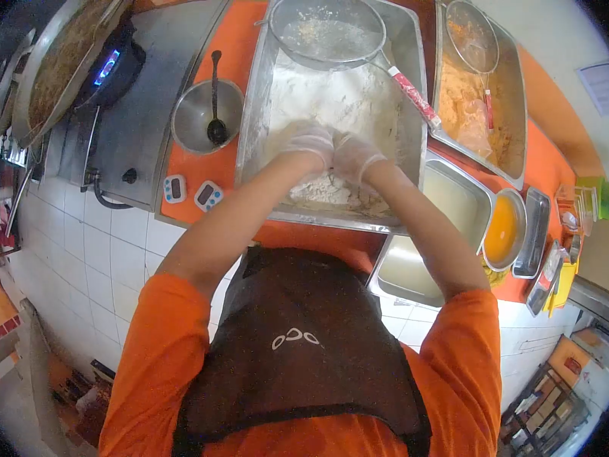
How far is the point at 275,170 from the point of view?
12.45 inches

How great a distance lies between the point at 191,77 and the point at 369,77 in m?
0.45

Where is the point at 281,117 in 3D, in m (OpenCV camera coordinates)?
(-0.050, -0.246, 0.477)

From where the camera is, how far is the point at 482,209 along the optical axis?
0.47 m

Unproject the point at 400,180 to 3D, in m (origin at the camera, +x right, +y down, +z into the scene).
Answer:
(0.150, -0.075, 0.339)

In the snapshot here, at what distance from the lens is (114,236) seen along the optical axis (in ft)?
4.58

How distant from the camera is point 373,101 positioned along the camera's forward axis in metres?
0.48

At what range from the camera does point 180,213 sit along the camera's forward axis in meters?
0.51

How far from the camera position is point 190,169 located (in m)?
0.51

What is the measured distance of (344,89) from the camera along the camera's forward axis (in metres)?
0.47

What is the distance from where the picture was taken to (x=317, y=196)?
18.36 inches

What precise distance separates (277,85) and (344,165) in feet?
0.83

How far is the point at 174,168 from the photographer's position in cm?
49.9

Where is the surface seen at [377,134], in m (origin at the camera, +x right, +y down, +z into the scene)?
(0.173, -0.220, 0.499)
